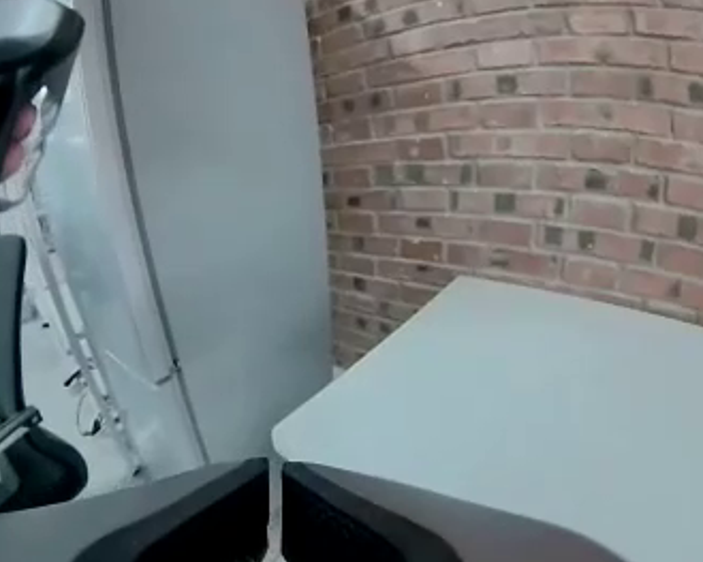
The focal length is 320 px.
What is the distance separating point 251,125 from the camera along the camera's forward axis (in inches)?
22.73

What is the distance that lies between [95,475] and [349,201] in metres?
1.225

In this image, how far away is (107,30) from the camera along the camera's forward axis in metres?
0.306

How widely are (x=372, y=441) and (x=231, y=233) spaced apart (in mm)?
443

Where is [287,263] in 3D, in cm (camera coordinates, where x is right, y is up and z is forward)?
(-14.7, 4.0, 73.6)

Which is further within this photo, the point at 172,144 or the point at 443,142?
the point at 443,142

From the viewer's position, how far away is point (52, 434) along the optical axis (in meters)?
0.438

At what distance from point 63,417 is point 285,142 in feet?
4.623

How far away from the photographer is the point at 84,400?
0.944 metres

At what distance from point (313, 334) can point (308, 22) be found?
84.2 centimetres

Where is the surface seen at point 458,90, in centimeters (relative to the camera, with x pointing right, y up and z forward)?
(23.3, 38.9, 63.1)

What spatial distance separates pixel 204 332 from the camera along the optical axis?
543 mm

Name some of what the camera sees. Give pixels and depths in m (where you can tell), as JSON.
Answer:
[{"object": "brick wall", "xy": [616, 30]}, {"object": "tall grey cabinet", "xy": [199, 180], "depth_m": 0.494}]

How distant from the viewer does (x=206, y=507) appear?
0.215 ft

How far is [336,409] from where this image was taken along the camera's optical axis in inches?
13.63

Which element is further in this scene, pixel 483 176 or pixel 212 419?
pixel 483 176

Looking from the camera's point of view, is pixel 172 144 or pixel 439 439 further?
pixel 172 144

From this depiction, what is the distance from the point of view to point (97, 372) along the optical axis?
717 mm
